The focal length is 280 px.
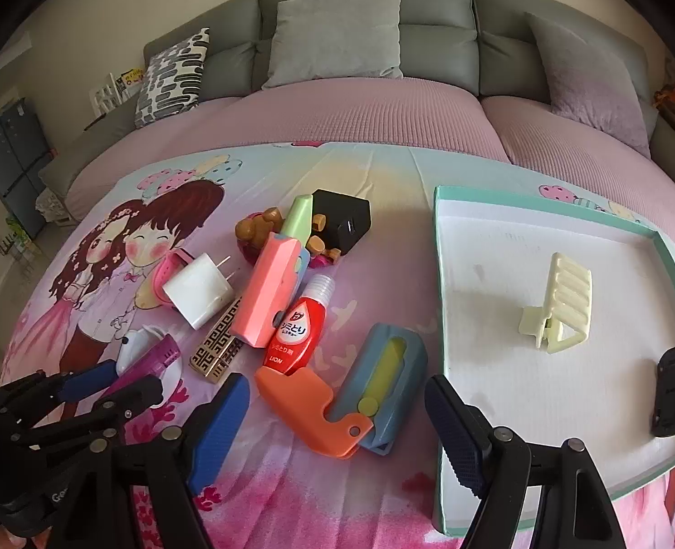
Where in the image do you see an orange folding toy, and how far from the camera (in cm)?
(310, 405), 13.2 cm

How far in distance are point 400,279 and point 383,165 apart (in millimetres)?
158

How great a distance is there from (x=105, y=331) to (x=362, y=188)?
293 millimetres

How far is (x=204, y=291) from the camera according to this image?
18.4 cm

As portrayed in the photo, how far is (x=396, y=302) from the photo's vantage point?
18.5 cm

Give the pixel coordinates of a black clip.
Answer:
[669,392]

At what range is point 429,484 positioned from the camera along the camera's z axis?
10.9 centimetres

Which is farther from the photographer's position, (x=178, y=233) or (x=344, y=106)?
(x=344, y=106)

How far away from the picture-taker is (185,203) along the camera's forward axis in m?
0.302

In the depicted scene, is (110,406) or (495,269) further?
(495,269)

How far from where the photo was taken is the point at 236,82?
0.840 metres

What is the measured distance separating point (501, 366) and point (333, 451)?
4.28 inches

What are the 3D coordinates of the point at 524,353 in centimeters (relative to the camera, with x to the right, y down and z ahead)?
(11.8, 4.7, 14.3)

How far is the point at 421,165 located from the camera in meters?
0.288

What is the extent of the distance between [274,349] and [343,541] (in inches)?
4.63

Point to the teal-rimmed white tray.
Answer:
[441,263]

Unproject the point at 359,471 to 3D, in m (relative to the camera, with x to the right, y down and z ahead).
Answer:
(0.012, 0.103, 0.120)

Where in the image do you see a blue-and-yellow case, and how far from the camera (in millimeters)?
(382, 381), 137 millimeters

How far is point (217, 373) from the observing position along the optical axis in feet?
0.525

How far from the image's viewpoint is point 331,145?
35.0 centimetres

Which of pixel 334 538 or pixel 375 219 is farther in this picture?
pixel 375 219
